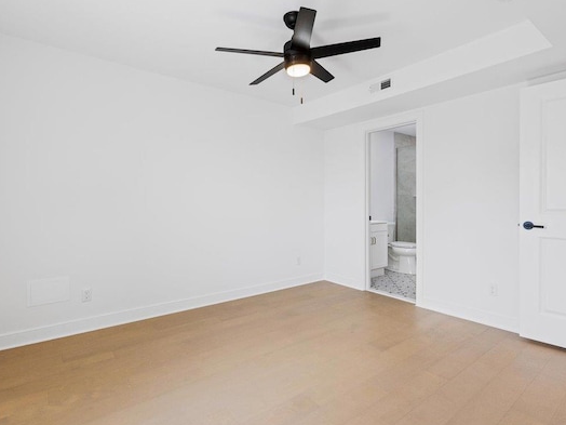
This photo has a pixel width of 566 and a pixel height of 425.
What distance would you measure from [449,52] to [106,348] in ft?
12.5

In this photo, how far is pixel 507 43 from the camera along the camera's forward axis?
91.8 inches

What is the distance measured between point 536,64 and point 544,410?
2.41 metres

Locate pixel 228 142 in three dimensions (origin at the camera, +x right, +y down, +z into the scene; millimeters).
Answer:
(-657, -854, 3838)

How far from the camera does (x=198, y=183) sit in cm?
363

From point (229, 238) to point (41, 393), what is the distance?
2.18 m

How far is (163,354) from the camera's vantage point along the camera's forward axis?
253 centimetres

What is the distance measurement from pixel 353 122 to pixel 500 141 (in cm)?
185

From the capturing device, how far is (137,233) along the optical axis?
3.24 meters

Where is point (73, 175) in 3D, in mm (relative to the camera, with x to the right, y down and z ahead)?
(-1884, -332, 2898)

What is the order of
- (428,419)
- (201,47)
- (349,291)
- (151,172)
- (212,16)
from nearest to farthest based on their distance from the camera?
1. (428,419)
2. (212,16)
3. (201,47)
4. (151,172)
5. (349,291)

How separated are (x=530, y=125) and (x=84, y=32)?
3702 mm

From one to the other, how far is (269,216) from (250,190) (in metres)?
0.45

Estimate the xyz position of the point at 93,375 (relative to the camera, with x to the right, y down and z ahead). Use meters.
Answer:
(-1.30, 1.12, 2.22)

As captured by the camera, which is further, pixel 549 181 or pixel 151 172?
pixel 151 172

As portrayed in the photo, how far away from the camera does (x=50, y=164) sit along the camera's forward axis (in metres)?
2.80

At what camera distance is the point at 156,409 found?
6.06 ft

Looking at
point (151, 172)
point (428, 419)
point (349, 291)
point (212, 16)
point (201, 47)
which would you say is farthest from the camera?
point (349, 291)

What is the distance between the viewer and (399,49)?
2.69 m

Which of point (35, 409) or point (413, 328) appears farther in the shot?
point (413, 328)

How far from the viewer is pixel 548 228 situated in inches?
97.5

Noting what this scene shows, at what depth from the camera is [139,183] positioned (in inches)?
128
